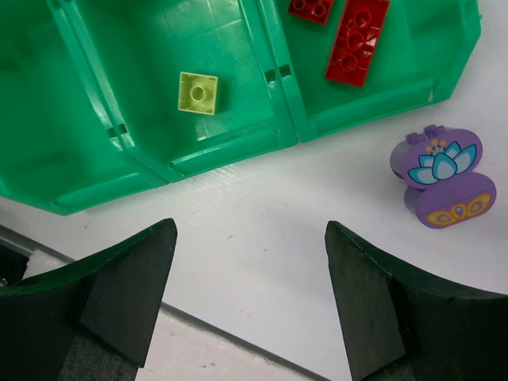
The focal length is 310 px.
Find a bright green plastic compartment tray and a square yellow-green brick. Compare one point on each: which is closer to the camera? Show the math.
Bright green plastic compartment tray: at (96, 132), depth ≈ 30.6 cm
Square yellow-green brick: at (198, 87), depth ≈ 26.6 cm
Depths: 26.6 < 30.6
Closer: square yellow-green brick
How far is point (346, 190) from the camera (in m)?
0.296
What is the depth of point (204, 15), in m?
0.266
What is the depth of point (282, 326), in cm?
34.2
